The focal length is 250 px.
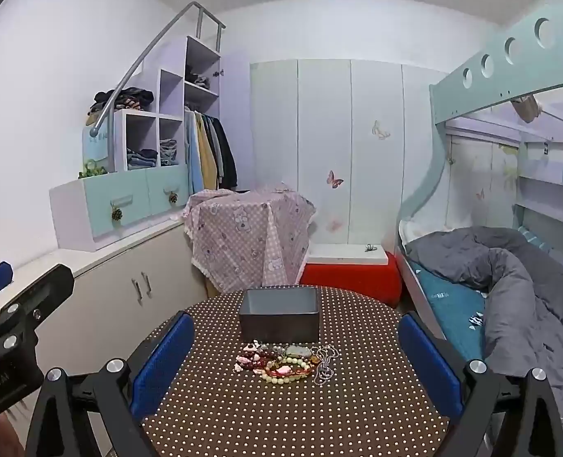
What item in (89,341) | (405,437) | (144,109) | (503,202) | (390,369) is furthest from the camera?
(503,202)

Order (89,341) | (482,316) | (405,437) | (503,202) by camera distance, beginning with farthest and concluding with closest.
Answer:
(503,202)
(482,316)
(89,341)
(405,437)

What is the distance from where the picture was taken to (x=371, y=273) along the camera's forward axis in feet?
5.134

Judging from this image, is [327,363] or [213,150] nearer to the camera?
[327,363]

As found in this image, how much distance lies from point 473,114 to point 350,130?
2.927 feet

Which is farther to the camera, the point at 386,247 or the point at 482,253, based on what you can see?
the point at 386,247

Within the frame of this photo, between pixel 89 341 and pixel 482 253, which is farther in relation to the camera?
pixel 482 253

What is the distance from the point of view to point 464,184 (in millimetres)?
1569

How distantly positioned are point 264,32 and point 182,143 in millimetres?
1202

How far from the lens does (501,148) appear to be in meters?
1.396

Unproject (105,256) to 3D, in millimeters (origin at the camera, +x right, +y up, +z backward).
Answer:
(-644, -91, -760)

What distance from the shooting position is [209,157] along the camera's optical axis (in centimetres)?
150.2

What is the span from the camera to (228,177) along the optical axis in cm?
173.3

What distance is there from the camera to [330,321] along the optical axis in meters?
0.484

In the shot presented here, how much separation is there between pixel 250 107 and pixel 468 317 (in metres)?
1.876

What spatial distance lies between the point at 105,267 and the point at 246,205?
2.363ft

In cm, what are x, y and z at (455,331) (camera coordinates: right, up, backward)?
(66.8, -39.0, -74.9)

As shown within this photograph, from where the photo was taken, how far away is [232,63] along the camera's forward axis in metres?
1.646

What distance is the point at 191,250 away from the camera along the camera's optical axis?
52.10 inches

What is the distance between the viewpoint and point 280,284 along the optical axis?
1.201m

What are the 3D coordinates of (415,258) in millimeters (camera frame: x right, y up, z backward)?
(823, -179, -1400)

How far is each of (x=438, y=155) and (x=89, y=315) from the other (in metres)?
2.205

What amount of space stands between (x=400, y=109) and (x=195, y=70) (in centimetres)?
162.2
